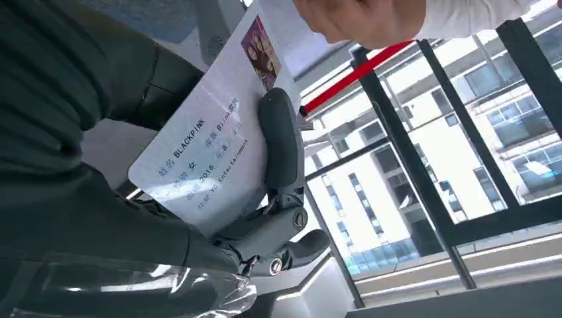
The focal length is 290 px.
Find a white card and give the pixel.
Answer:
[212,152]

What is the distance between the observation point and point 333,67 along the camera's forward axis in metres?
3.28
